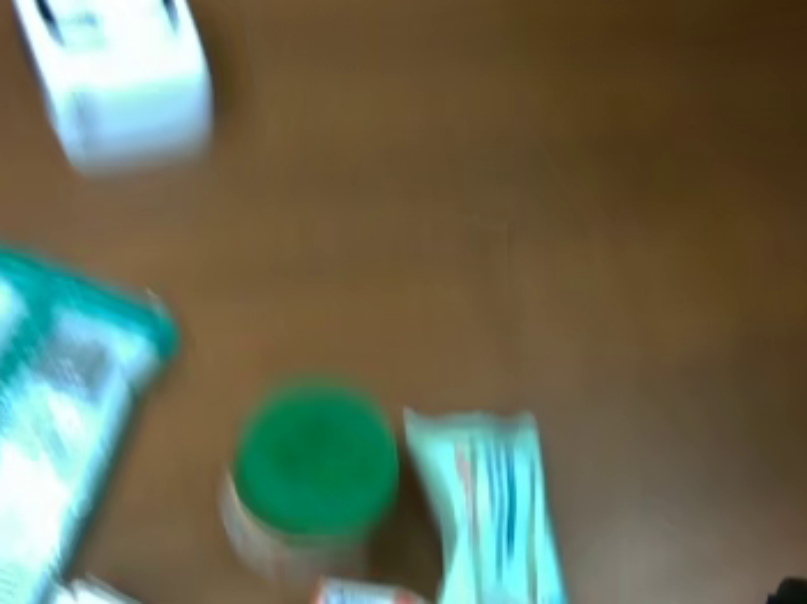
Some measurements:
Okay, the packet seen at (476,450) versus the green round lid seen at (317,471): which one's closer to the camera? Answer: green round lid
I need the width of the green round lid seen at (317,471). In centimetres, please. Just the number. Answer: 7
